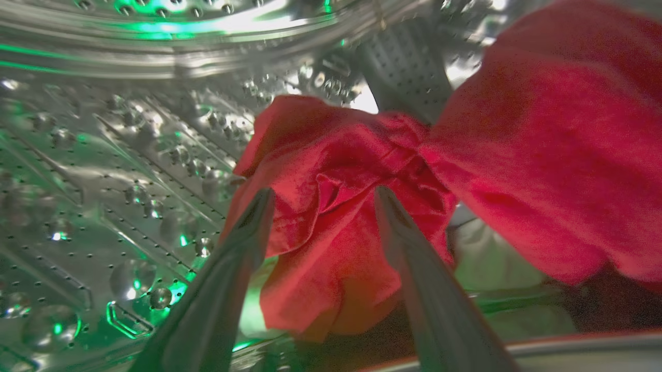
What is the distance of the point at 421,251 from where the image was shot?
0.071m
